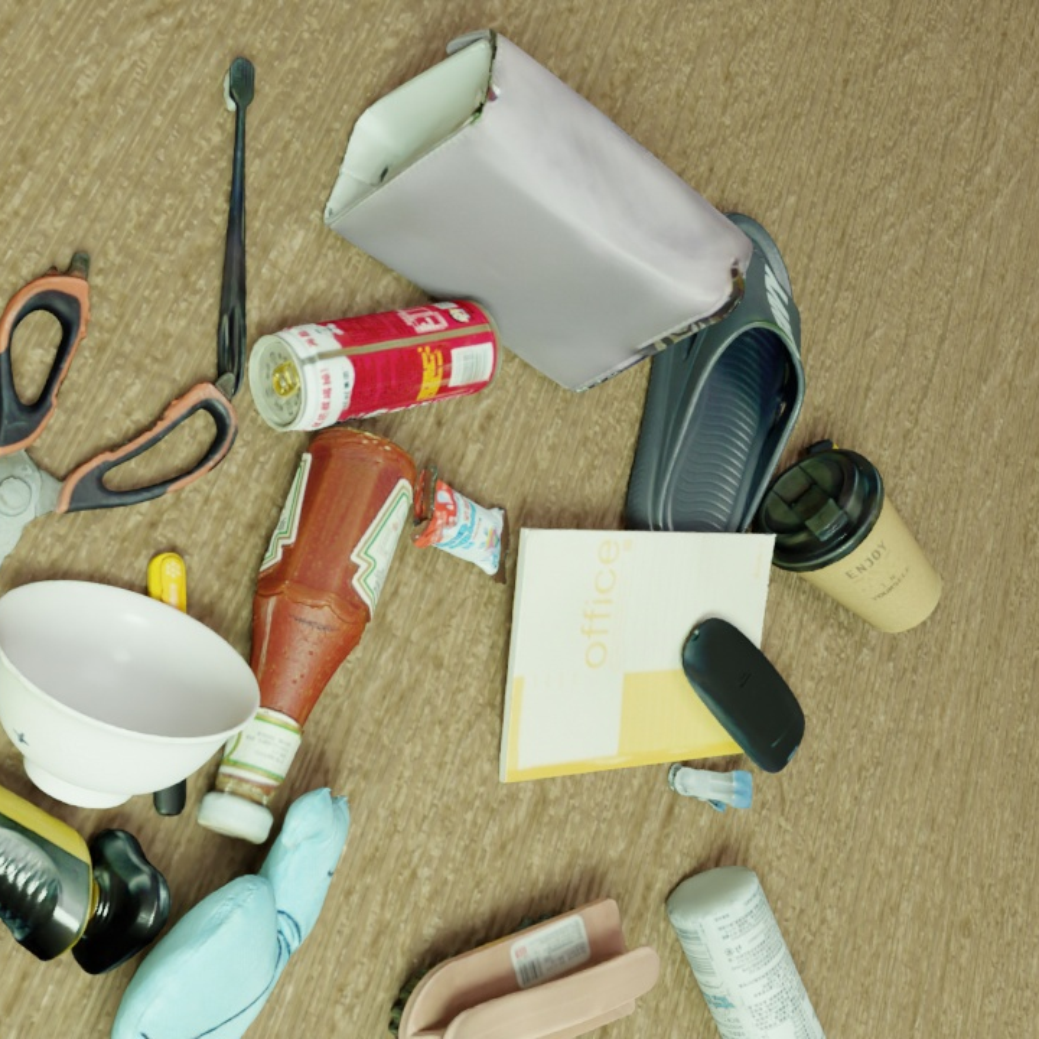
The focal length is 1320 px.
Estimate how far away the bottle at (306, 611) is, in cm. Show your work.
Edges: (377, 435), (225, 836)
Physical span across the line of sight ≈ 21.0 cm
Span in pixels = √((377 − 225)² + (836 − 435)²) = 429 px
Distance = focal length × physical span / span in pixels = 1320 × 21.0 / 429 = 64.6 cm
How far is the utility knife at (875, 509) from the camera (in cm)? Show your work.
Edges: (812, 443), (841, 558)
Physical span across the line of sight ≈ 8.8 cm
Span in pixels = √((841 − 812)² + (558 − 443)²) = 119 px
Distance = focal length × physical span / span in pixels = 1320 × 8.8 / 119 = 97.6 cm
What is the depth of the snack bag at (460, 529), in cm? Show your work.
Edges: (416, 502), (505, 539)
Physical span across the line of sight ≈ 5.3 cm
Span in pixels = √((505 − 416)² + (539 − 502)²) = 96 px
Distance = focal length × physical span / span in pixels = 1320 × 5.3 / 96 = 72.9 cm
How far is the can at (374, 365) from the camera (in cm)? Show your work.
Edges: (249, 389), (495, 332)
Physical span across the line of sight ≈ 13.4 cm
Span in pixels = √((495 − 249)² + (389 − 332)²) = 253 px
Distance = focal length × physical span / span in pixels = 1320 × 13.4 / 253 = 69.9 cm
